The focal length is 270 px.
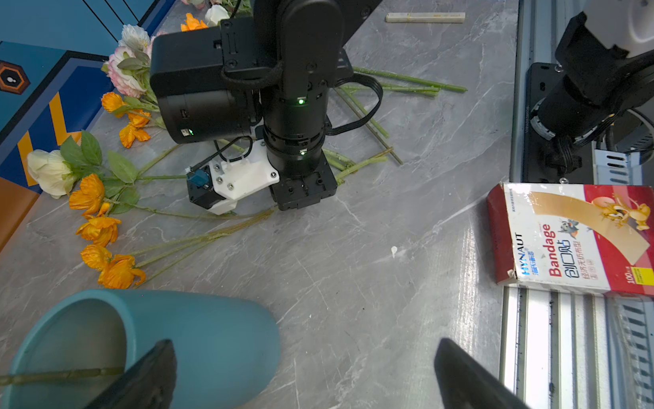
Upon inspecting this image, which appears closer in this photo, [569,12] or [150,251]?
[150,251]

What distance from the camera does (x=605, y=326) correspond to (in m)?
0.30

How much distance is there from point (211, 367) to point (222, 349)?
1.5cm

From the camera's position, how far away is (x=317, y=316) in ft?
1.06

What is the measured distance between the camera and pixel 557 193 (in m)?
0.31

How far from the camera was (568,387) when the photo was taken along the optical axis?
0.28 metres

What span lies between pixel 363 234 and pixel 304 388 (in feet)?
0.59

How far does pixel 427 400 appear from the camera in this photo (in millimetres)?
285

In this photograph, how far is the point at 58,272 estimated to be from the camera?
1.218 ft

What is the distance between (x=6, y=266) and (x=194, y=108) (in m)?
0.49

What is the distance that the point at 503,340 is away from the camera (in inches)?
11.90

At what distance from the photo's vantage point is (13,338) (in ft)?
1.11

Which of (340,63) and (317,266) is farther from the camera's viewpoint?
(317,266)

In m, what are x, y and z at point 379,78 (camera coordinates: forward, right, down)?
(0.451, 0.084, -0.197)

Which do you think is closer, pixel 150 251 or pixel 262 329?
pixel 262 329

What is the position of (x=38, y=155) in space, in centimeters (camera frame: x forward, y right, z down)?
(38.2, -45.4, -7.1)

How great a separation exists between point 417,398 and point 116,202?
0.47 metres

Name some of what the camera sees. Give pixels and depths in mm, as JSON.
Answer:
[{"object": "teal vase", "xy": [207, 340], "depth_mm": 170}, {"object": "cream stick", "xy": [425, 18], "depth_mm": 484}, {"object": "orange poppy spray", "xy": [99, 229], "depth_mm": 356}]
